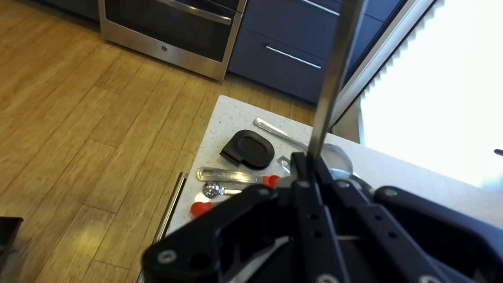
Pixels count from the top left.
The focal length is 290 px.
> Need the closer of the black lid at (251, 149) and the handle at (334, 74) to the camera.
handle
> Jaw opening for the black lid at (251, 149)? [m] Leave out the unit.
0.063
